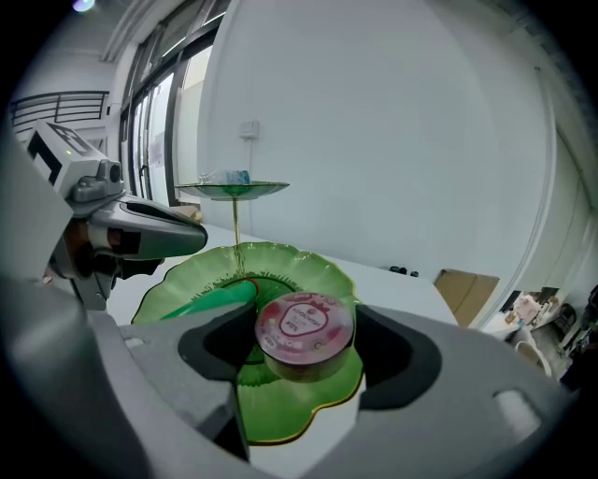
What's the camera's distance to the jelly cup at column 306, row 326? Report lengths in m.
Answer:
0.071 m
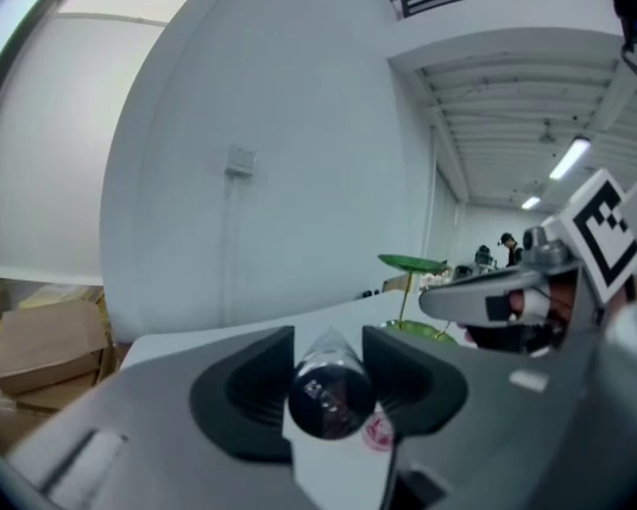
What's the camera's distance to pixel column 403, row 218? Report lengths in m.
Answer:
1.342 m
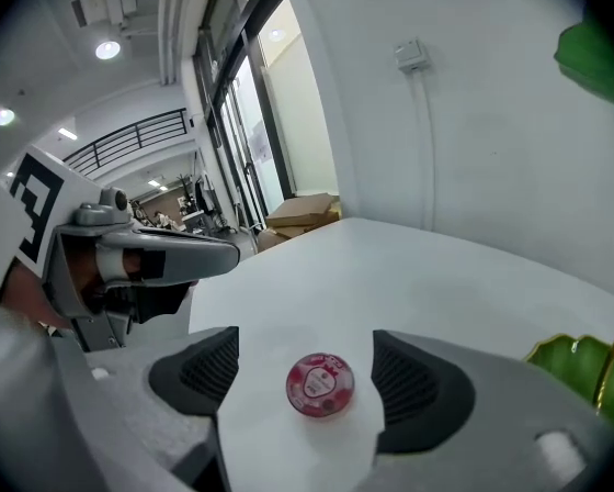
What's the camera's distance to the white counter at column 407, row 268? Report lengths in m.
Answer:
0.295 m
